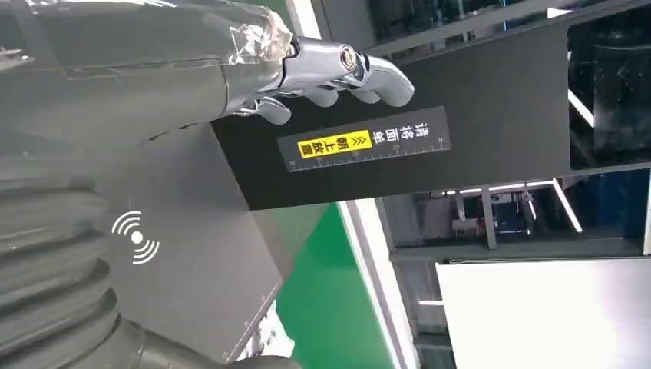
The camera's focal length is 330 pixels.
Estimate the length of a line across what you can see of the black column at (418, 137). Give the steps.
Real span: about 40.0 cm
Edge pixels: (241, 188), (565, 96)
Apparent span = sqrt((565 - 241)^2 + (188 - 96)^2) = 337 px
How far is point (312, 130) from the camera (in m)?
0.40
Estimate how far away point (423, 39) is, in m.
2.54
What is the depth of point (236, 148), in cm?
45.1
